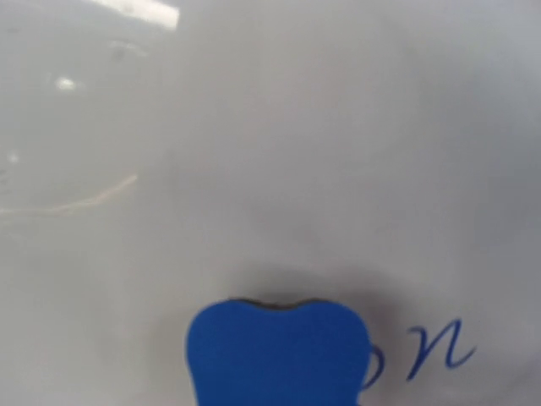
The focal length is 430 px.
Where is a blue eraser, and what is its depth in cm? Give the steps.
Location: (256, 354)
Opposite edges: (187, 353), (369, 353)
Size in pixels = 369 - 187 = 182 px
Physical size ≈ 3.5 cm
Depth = focal length * physical size / size in pixels = 430 * 3.5 / 182 = 8.3 cm
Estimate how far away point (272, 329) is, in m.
0.080
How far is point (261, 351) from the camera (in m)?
0.079
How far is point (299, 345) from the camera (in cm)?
7.9
